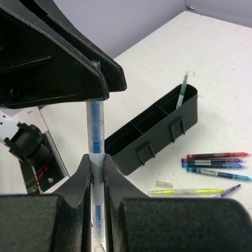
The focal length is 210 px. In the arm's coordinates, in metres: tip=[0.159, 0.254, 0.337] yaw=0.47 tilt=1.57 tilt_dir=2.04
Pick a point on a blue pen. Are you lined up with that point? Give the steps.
Blue pen: at (220, 173)
Spot straight below the gripper: (165, 242)
Offset right in the picture ≈ 0.130 m
Offset up in the picture ≈ 0.112 m
Picture right, in the arm's axes = (cos(yaw), sin(yaw)) = (cos(0.47), sin(0.47)) = (0.892, 0.453)
Picture up, in the arm's axes = (-sin(yaw), cos(yaw)) = (-0.453, 0.892)
Move = offset right × picture right + offset up × picture up = 0.130 × (0.892, 0.453) + 0.112 × (-0.453, 0.892) = (0.065, 0.159) m
Target = tip + move = (0.159, 0.254) + (0.065, 0.159) = (0.224, 0.413) m
Length of the move = √(0.065² + 0.159²) = 0.172 m
Lined up (within 0.02 m)? 0.172 ≥ 0.02, so no
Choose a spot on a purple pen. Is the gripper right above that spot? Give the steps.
Purple pen: at (220, 161)
Spot straight below the gripper: (165, 242)
Offset right in the picture ≈ 0.140 m
Offset up in the picture ≈ 0.140 m
Picture right, in the arm's axes = (cos(yaw), sin(yaw)) = (cos(0.47), sin(0.47)) = (0.892, 0.453)
Picture up, in the arm's axes = (-sin(yaw), cos(yaw)) = (-0.453, 0.892)
Move = offset right × picture right + offset up × picture up = 0.140 × (0.892, 0.453) + 0.140 × (-0.453, 0.892) = (0.061, 0.188) m
Target = tip + move = (0.159, 0.254) + (0.061, 0.188) = (0.220, 0.442) m
Length of the move = √(0.061² + 0.188²) = 0.198 m
Lined up (within 0.02 m)? 0.198 ≥ 0.02, so no
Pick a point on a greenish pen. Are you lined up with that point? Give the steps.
Greenish pen: at (183, 86)
Spot straight below the gripper: (165, 242)
Offset right in the picture ≈ 0.110 m
Offset up in the picture ≈ 0.283 m
Picture right, in the arm's axes = (cos(yaw), sin(yaw)) = (cos(0.47), sin(0.47)) = (0.892, 0.453)
Picture up, in the arm's axes = (-sin(yaw), cos(yaw)) = (-0.453, 0.892)
Move = offset right × picture right + offset up × picture up = 0.110 × (0.892, 0.453) + 0.283 × (-0.453, 0.892) = (-0.030, 0.302) m
Target = tip + move = (0.159, 0.254) + (-0.030, 0.302) = (0.129, 0.556) m
Length of the move = √((-0.030)² + 0.302²) = 0.303 m
Lined up (within 0.02 m)? 0.303 ≥ 0.02, so no
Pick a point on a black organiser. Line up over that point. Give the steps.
Black organiser: at (159, 132)
Spot straight below the gripper: (165, 242)
Offset right in the picture ≈ 0.037 m (measured parallel to the ground, though from here the point appears left of the landing spot)
Offset up in the picture ≈ 0.199 m
Picture right, in the arm's axes = (cos(yaw), sin(yaw)) = (cos(0.47), sin(0.47)) = (0.892, 0.453)
Picture up, in the arm's axes = (-sin(yaw), cos(yaw)) = (-0.453, 0.892)
Move = offset right × picture right + offset up × picture up = 0.037 × (0.892, 0.453) + 0.199 × (-0.453, 0.892) = (-0.057, 0.194) m
Target = tip + move = (0.159, 0.254) + (-0.057, 0.194) = (0.102, 0.448) m
Length of the move = √((-0.057)² + 0.194²) = 0.202 m
Already lined up (within 0.02 m)? 0.202 ≥ 0.02, so no
